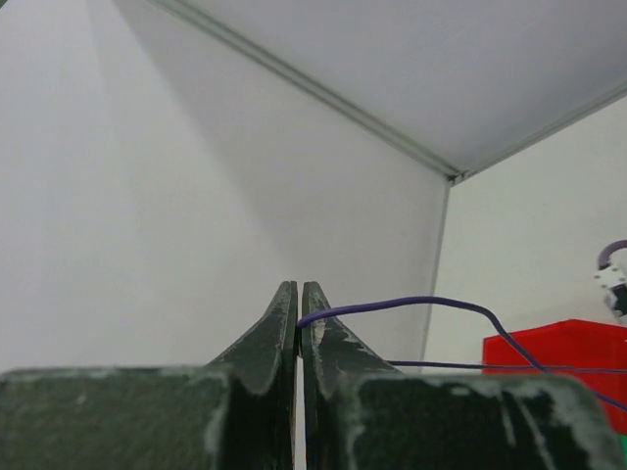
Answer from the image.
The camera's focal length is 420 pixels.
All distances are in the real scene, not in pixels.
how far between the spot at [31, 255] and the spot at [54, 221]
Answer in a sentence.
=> The actual distance between the spot at [31, 255] and the spot at [54, 221] is close to 59 mm.
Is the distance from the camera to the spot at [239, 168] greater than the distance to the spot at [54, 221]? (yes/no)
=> Yes
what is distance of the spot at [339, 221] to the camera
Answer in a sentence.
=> In camera coordinates, the spot at [339, 221] has a depth of 870 mm.
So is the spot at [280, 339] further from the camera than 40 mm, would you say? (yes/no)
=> Yes
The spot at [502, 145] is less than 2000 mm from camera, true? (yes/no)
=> Yes
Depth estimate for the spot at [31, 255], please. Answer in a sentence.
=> Along the camera's viewing axis, the spot at [31, 255] is 605 mm out.
